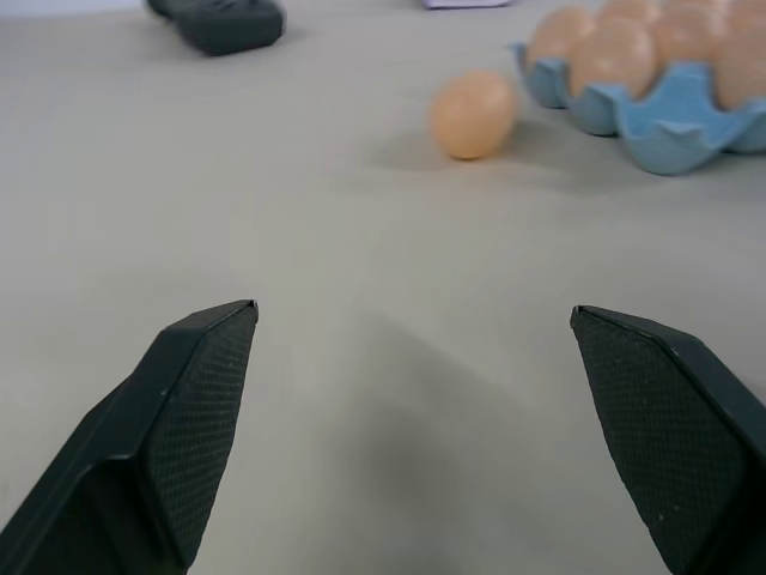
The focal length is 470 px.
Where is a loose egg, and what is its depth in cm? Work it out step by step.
Position in the image: (473, 113)
Edges: (427, 115), (516, 115)
Size in the image = 516 − 427 = 89 px
Real size ≈ 4.3 cm
Depth = focal length × real size / size in the image = 470 × 4.3 / 89 = 22.7 cm
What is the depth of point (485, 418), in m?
0.123
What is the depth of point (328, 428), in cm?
12.1
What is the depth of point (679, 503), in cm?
6.7
